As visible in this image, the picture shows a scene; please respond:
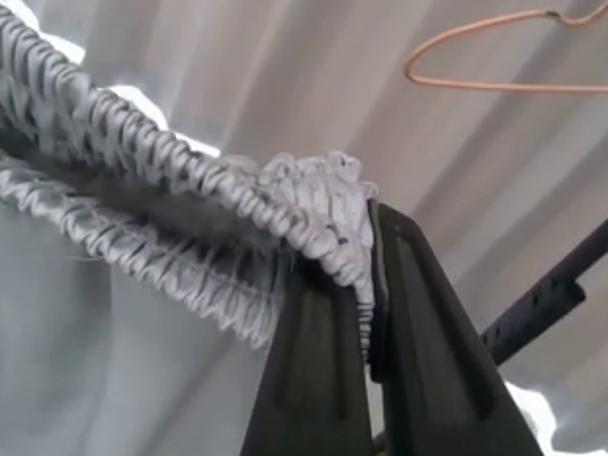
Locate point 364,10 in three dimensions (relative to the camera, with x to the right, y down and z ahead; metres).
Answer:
(0.118, -0.418, 1.223)

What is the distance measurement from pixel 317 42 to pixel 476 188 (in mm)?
440

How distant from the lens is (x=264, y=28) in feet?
4.400

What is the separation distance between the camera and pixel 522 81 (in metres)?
1.143

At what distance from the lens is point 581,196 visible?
1.195 meters

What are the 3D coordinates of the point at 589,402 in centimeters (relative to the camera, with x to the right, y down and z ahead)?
(64.3, 39.2, 140.4)

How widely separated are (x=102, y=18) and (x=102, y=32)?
0.122ft

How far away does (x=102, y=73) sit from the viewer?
1555mm

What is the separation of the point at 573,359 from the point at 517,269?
25.6 centimetres

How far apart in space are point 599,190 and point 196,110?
0.909 meters

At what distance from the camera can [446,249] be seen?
1.367m

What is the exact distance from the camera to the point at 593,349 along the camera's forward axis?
1350mm

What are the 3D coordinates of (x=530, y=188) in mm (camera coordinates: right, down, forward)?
(441, -76, 1226)

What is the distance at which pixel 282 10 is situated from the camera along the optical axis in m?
1.287

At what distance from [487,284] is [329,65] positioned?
58.3 centimetres

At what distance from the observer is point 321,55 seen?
1.311m

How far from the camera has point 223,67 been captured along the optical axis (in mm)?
1435
